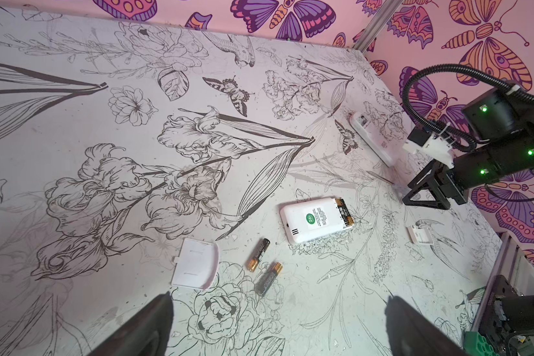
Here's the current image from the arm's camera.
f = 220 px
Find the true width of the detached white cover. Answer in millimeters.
approximately 47 mm

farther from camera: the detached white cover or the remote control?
the remote control

